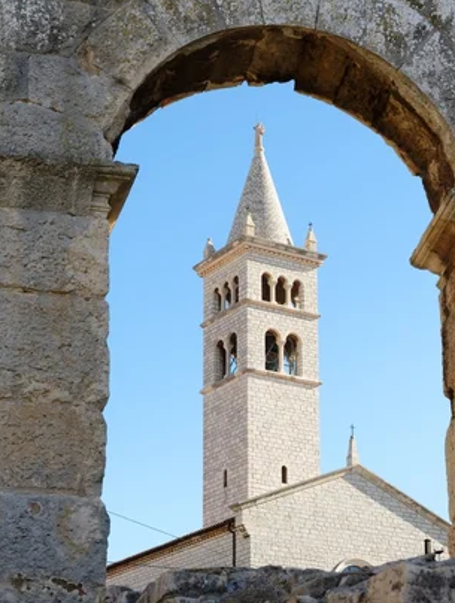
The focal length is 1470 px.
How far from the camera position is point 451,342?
771 centimetres

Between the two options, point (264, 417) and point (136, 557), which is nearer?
point (136, 557)

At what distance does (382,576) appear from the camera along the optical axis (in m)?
3.58

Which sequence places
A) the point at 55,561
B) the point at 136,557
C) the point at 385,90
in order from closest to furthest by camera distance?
the point at 55,561, the point at 385,90, the point at 136,557

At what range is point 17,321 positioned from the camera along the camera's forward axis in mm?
6886

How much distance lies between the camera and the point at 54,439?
6.73 m

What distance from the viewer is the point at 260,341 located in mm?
67165

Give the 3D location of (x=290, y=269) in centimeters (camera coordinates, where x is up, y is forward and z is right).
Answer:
(151, 6939, 296)

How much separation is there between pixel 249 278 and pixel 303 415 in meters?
6.98

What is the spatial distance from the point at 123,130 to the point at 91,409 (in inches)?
59.8

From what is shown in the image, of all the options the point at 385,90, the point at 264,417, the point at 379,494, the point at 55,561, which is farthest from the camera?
the point at 264,417

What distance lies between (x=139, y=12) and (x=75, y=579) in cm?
285

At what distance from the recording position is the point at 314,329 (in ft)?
228

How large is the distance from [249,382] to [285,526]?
22252 millimetres

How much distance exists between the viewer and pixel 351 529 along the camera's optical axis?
1744 inches

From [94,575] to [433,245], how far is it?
2.53 m

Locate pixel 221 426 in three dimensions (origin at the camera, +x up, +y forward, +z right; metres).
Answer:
(-5.54, 65.39, -0.26)

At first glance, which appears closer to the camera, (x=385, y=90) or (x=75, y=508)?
(x=75, y=508)

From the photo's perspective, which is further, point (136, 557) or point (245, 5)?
point (136, 557)

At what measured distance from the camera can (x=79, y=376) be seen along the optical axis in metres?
6.85

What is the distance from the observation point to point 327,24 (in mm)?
7631

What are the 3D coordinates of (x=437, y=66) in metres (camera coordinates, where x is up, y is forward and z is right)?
(1.22, 7.63, 1.09)

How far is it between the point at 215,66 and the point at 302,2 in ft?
1.95
